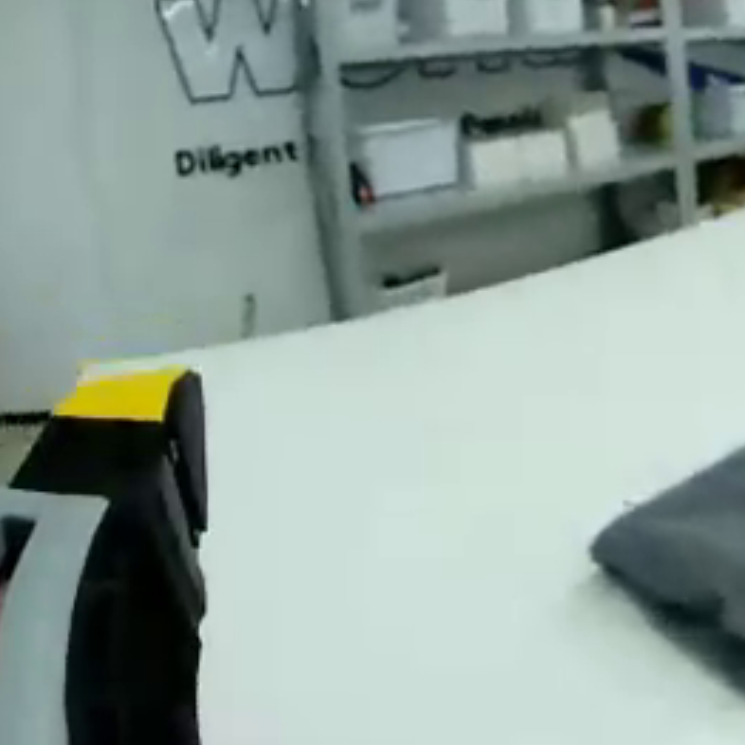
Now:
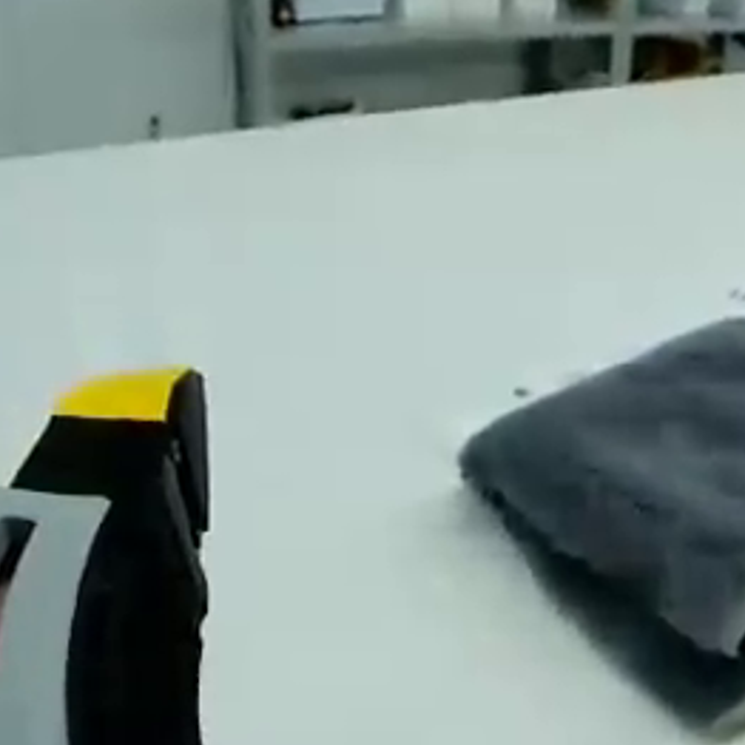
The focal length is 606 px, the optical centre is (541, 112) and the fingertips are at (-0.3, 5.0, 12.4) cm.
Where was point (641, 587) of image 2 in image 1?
[712, 607]
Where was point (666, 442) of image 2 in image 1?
[725, 517]
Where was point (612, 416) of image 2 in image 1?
[687, 505]
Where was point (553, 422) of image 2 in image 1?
[647, 516]
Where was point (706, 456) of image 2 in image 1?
out of view
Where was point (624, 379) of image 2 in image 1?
[698, 482]
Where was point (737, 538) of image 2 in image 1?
out of view
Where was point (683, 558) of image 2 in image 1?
[734, 585]
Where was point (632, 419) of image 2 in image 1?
[701, 505]
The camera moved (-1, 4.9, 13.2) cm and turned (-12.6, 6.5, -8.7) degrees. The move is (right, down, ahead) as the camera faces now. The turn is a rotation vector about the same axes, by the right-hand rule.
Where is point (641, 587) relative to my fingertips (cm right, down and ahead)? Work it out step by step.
Same point in image 1: (712, 607)
Lens distortion: too large to triangulate
Depth ~ 16.1 cm
Right of the camera ~ 3.5 cm
Down from the camera ~ 16.5 cm
Offset = (right, down, depth) - fingertips = (3.5, 16.5, 16.1) - (-0.3, 5.0, 12.4) = (3.8, 11.5, 3.7) cm
Between the fingers? no
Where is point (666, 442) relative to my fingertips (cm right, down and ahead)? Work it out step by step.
Same point in image 1: (725, 517)
Lens distortion: too large to triangulate
Depth ~ 22.0 cm
Right of the camera ~ 5.2 cm
Down from the camera ~ 13.6 cm
Offset = (right, down, depth) - fingertips = (5.2, 13.6, 22.0) - (-0.3, 5.0, 12.4) = (5.5, 8.6, 9.6) cm
Between the fingers? no
